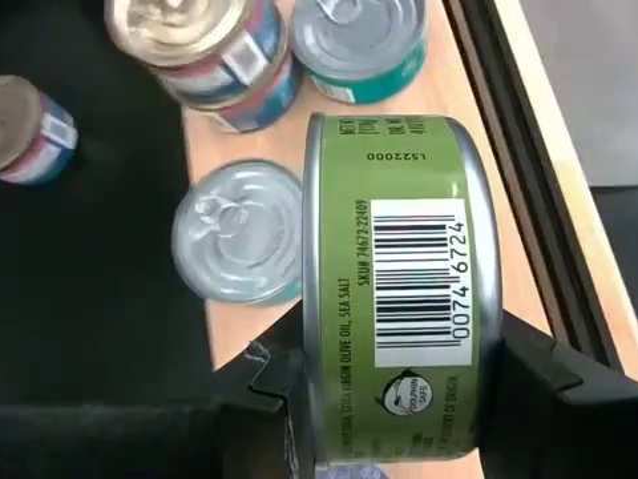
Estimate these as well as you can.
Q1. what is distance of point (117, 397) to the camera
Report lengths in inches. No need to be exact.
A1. 13 in

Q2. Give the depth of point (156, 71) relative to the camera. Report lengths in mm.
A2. 238 mm

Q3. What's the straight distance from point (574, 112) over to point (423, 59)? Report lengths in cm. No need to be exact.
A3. 107 cm

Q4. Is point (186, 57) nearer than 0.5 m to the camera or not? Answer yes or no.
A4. Yes

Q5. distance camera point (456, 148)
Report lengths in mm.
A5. 82 mm

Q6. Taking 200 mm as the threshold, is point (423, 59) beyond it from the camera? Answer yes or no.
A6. Yes

